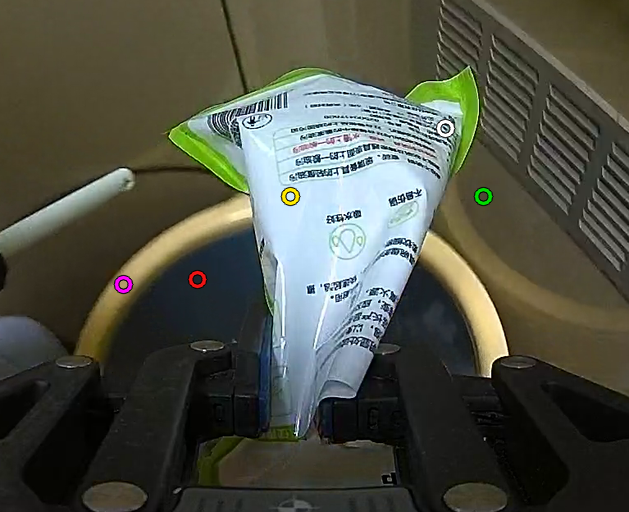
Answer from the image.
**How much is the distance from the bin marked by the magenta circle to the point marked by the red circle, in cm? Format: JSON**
{"estimate_cm": 6.2}

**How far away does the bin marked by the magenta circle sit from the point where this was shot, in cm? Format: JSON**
{"estimate_cm": 42.3}

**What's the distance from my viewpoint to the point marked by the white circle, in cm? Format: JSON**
{"estimate_cm": 14.7}

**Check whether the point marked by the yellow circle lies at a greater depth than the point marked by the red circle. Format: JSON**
{"estimate": false}

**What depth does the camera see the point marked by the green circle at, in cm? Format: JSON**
{"estimate_cm": 34.3}

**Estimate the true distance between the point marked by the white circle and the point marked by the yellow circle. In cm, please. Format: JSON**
{"estimate_cm": 4.6}

